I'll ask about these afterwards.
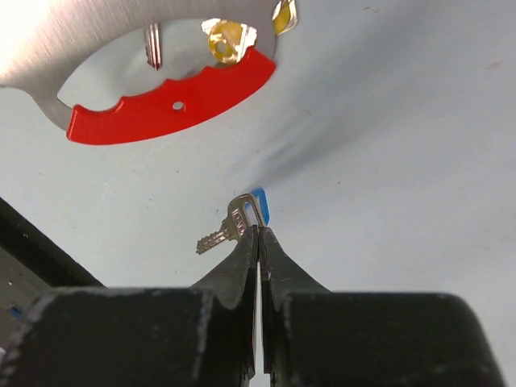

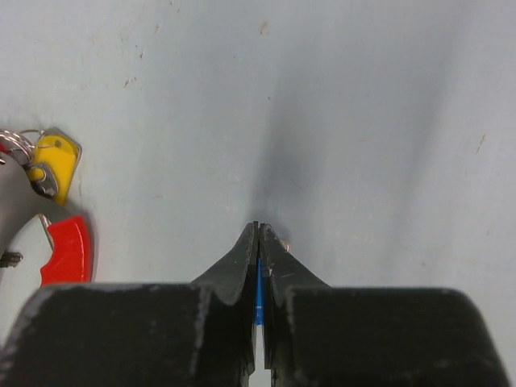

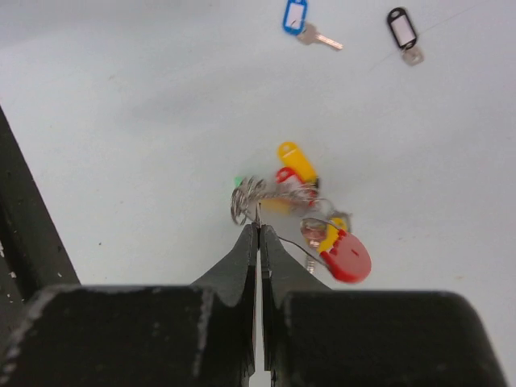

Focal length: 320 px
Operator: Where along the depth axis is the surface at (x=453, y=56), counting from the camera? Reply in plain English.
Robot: 0.364 metres, roughly.
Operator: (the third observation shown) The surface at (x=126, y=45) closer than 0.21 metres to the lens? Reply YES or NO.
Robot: NO
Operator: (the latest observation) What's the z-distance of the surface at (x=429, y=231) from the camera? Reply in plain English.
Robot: Looks like 0.326 metres.
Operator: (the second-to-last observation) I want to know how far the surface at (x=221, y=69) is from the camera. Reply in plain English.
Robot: About 0.159 metres.
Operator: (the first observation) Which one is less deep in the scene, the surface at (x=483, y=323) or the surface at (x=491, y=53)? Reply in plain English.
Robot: I'd say the surface at (x=491, y=53).
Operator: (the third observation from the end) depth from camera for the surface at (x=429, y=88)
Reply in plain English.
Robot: About 0.179 metres.
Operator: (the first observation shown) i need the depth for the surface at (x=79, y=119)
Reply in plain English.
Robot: Roughly 0.155 metres from the viewpoint.
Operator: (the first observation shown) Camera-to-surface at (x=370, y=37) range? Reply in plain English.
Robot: Depth: 0.171 metres.
